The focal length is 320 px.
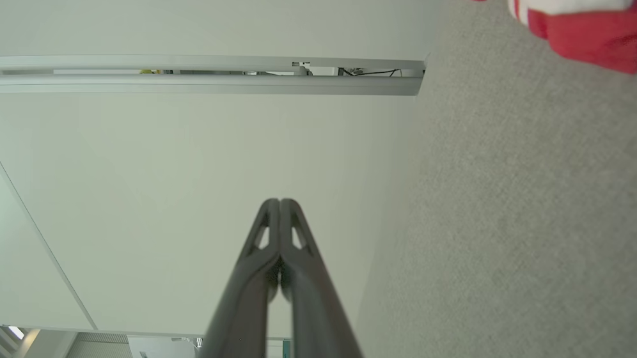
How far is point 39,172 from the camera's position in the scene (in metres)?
0.775

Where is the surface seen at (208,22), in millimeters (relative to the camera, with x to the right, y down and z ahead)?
(-213, -305, 601)

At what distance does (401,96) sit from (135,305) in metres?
1.165

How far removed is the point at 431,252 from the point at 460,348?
0.277 feet

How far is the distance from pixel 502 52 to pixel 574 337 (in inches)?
6.59

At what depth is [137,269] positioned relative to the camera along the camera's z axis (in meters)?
0.993

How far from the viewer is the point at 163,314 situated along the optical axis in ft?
3.741

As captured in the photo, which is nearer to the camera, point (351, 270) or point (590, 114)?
point (590, 114)

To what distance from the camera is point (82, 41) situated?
60.8 cm

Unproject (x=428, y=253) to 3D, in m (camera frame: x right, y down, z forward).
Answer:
(0.105, 0.072, 0.312)

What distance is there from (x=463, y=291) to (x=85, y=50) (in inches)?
31.27

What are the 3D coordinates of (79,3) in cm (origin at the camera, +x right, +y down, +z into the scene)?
(-46.7, -34.7, 56.9)

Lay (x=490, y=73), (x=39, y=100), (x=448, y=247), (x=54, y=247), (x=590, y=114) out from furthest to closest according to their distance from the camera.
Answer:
1. (x=54, y=247)
2. (x=39, y=100)
3. (x=448, y=247)
4. (x=490, y=73)
5. (x=590, y=114)

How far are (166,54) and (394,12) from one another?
0.456 meters

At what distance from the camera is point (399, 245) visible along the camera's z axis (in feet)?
1.308

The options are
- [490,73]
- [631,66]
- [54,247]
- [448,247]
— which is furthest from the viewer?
[54,247]

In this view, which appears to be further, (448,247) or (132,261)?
(132,261)

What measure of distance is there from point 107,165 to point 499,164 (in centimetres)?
86.8

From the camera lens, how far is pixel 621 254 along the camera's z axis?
0.438 feet

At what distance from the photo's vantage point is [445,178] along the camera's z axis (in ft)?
0.938

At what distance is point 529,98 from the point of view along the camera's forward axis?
189mm

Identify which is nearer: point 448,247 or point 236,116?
point 448,247

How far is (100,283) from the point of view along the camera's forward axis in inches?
40.91
